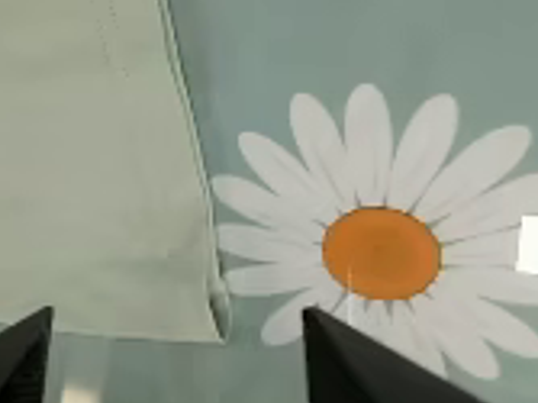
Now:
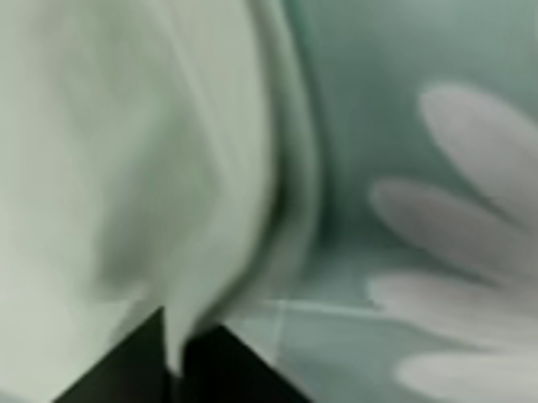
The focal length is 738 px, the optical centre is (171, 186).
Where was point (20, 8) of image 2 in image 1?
[27, 67]
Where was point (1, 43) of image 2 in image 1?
[8, 85]
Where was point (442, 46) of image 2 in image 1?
[253, 106]
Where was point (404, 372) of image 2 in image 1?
[226, 281]
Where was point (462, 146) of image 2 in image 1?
[260, 153]
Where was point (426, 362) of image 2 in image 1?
[239, 273]
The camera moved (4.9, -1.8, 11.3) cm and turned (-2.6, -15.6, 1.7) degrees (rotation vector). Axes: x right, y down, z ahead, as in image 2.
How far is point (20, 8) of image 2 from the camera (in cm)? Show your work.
Same point in image 1: (27, 67)
Lens distortion: small
Corrected for the turn = (27, 67) rotated by (2.6, 15.6, -1.7) degrees = (226, 36)
Disparity in x = 226 - 20 = 206 px
Pixels from centre = 226 - 171 = 55 px
Depth = (focal length * move right - pixels from centre * move ahead) / disparity = (738 * 4.9 - 55 * 11.3) / 206 = (3616.2 - 621.5) / 206 = 2994.7 / 206 = 14.5 cm
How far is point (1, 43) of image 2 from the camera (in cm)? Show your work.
Same point in image 1: (8, 85)
Lens distortion: small
Corrected for the turn = (8, 85) rotated by (2.6, 15.6, -1.7) degrees = (208, 55)
Disparity in x = 208 - 1 = 207 px
Pixels from centre = 208 - 171 = 37 px
Depth = (focal length * move right - pixels from centre * move ahead) / disparity = (738 * 4.9 - 37 * 11.3) / 207 = (3616.2 - 418.1) / 207 = 3198.1 / 207 = 15.4 cm
